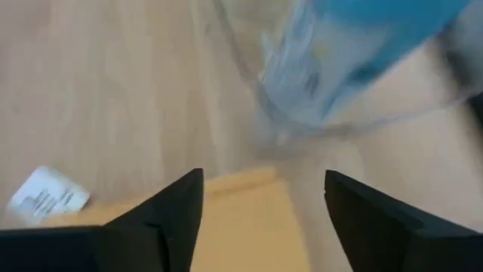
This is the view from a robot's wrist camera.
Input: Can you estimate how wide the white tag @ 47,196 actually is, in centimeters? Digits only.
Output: 4.3
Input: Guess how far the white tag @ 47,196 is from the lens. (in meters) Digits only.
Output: 0.192
